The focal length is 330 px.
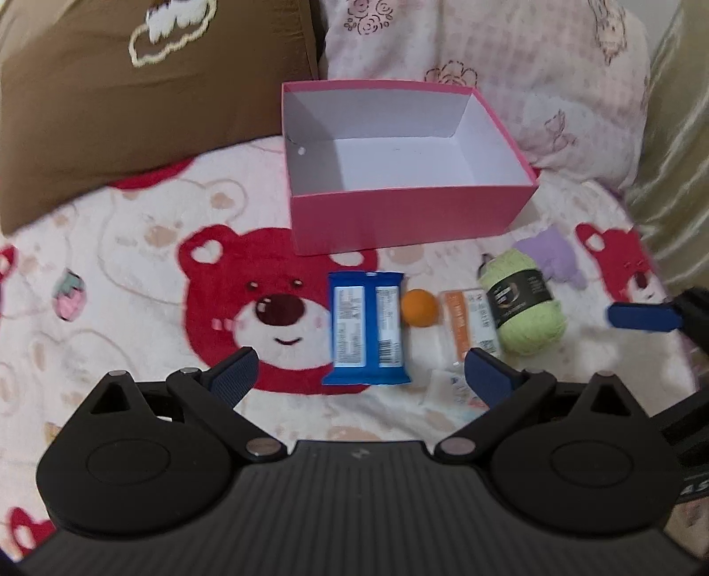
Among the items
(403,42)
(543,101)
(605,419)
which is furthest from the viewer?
(543,101)

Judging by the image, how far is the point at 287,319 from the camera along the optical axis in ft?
1.123

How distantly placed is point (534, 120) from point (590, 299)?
0.299 metres

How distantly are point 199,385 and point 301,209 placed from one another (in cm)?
24.0

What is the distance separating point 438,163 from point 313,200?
267 millimetres

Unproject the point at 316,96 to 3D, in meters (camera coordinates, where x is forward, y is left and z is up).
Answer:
(0.398, 0.055, 0.237)

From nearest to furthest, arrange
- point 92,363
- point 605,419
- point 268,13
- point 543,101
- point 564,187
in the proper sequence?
point 605,419, point 92,363, point 268,13, point 543,101, point 564,187

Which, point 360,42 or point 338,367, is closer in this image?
point 338,367

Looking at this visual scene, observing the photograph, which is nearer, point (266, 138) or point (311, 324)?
point (311, 324)

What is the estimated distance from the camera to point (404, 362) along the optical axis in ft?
1.097

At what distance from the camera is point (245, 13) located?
322mm

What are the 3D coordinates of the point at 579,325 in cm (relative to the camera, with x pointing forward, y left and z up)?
(36.4, -29.5, -7.0)

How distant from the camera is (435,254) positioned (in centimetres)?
40.4

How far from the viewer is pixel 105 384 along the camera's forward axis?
0.072 m

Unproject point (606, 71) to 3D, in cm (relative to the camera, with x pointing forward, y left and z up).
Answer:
(37.0, -43.5, 35.3)

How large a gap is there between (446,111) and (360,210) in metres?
0.267

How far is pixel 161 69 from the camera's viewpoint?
1.102ft

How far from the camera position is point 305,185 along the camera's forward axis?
433 mm

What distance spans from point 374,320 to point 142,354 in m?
0.258

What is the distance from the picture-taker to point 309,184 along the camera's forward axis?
0.435 meters

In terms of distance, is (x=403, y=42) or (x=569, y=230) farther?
(x=569, y=230)

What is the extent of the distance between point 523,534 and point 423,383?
0.986 feet

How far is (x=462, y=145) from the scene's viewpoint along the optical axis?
489mm
